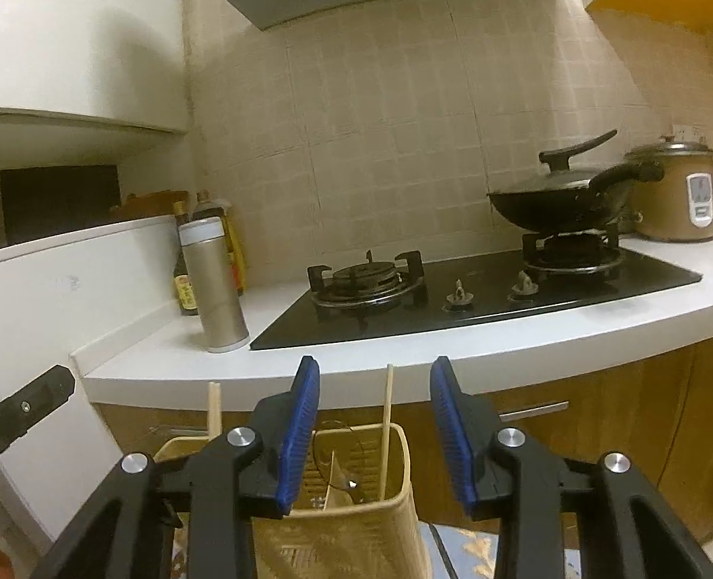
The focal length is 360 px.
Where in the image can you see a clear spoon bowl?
(340, 462)

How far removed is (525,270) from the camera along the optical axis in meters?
0.63

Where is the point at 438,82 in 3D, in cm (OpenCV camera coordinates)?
(21.2, -54.9, 83.4)

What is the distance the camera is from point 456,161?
0.88 m

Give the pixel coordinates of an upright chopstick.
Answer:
(388, 417)

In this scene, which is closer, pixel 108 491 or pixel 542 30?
pixel 108 491

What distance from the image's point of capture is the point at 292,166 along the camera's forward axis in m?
0.96

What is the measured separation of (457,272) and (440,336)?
30.2cm

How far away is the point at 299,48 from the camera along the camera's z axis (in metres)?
0.86

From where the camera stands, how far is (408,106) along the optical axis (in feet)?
2.84

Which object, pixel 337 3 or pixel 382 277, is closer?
pixel 382 277

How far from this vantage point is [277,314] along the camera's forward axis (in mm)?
692

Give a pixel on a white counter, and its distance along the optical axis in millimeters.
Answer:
(497, 341), 400 millimeters

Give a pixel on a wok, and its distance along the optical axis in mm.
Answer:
(561,202), 526 mm

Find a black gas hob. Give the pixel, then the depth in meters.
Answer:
(467,294), 0.523 meters

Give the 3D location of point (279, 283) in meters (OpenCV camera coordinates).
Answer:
(-0.221, -0.018, 1.018)

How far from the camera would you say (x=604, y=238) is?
24.03 inches

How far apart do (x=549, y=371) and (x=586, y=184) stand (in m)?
0.32

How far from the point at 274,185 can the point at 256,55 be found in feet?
1.35

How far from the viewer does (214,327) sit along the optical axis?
0.53 m

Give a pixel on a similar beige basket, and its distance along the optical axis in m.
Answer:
[343, 553], 0.179 m

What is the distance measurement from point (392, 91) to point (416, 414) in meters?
0.81

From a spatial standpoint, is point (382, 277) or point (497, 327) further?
point (382, 277)
